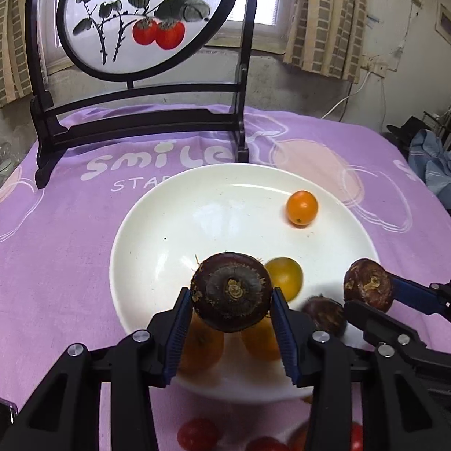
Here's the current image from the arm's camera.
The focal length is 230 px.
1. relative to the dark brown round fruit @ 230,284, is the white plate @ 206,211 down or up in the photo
up
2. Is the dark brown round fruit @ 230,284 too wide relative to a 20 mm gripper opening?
Yep.
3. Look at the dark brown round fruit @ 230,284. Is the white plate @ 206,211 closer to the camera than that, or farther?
farther
